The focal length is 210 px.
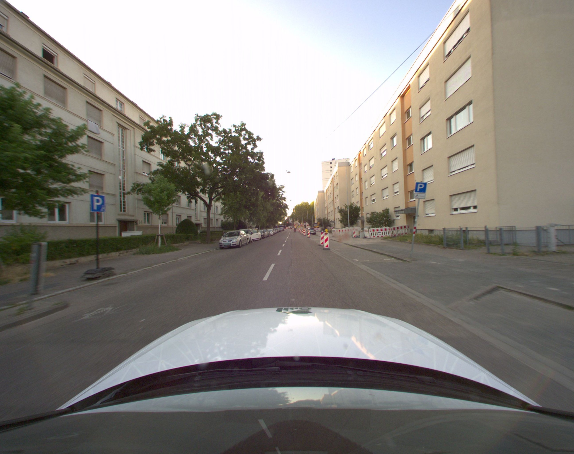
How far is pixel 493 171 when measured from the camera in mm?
12008

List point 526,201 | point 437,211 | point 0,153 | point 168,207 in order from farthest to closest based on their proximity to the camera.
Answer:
point 437,211 > point 168,207 > point 526,201 > point 0,153

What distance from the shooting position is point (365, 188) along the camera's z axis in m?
37.5

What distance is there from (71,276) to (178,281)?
4.93 m

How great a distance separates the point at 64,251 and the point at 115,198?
45.7 feet

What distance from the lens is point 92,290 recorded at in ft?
19.1

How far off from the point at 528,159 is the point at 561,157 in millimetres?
1675

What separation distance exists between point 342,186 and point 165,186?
131 feet

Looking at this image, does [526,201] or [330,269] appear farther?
[526,201]

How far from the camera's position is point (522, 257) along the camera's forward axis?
7972mm

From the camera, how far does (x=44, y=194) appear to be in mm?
7831

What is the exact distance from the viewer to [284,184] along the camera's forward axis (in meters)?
72.2

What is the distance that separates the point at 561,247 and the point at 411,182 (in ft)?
43.5

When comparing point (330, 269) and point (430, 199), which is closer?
point (330, 269)

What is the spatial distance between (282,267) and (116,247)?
11.1 meters

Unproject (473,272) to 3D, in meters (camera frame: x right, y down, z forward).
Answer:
(5.34, 1.35, 6.27)

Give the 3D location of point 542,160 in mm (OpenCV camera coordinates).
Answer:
(13639, -3504, 11633)

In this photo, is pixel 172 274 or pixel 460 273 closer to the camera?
pixel 460 273

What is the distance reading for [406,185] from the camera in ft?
74.2

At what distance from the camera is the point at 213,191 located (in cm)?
2033

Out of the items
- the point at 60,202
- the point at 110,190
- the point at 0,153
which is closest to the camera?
the point at 0,153

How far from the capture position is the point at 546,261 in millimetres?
7192

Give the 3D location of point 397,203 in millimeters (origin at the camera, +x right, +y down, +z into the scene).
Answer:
(12223, -2476, 24693)
